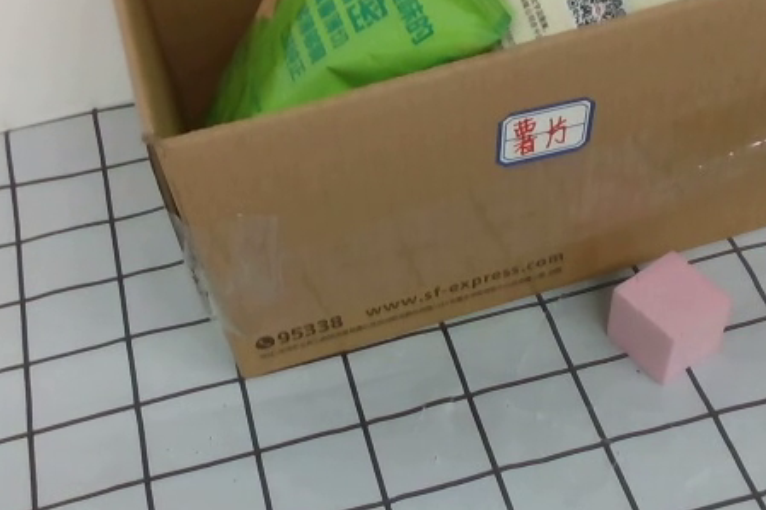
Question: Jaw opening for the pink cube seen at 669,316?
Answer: 0.046 m.

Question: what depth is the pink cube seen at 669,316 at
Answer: 0.429 m.

